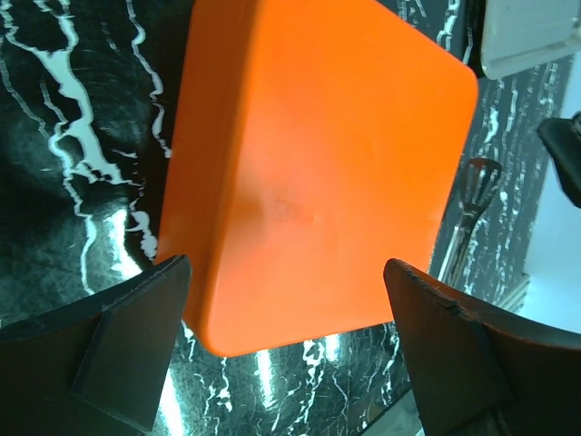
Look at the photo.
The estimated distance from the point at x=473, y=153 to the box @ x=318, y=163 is 32.7 centimeters.
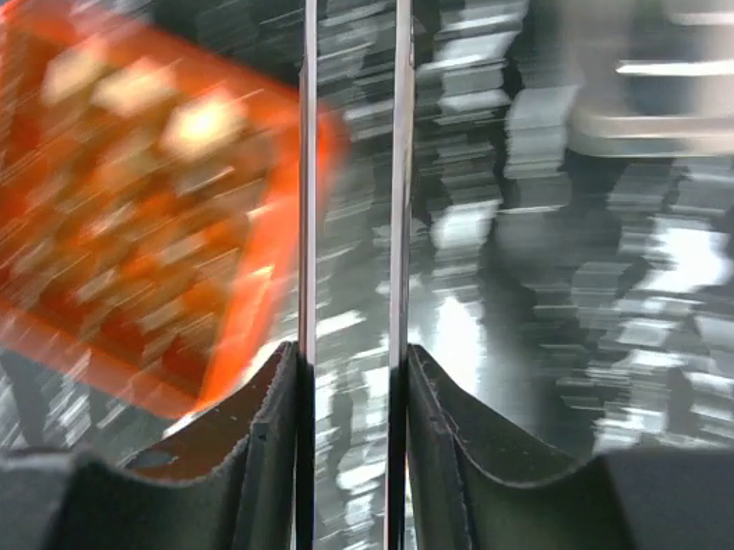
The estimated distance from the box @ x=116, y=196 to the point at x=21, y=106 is 7.2 centimeters.
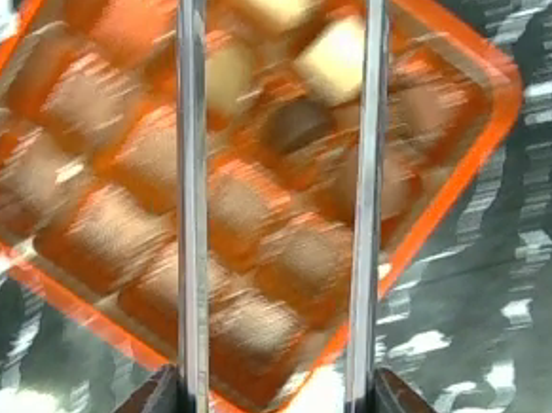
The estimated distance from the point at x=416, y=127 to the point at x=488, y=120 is 3.2 centimeters.
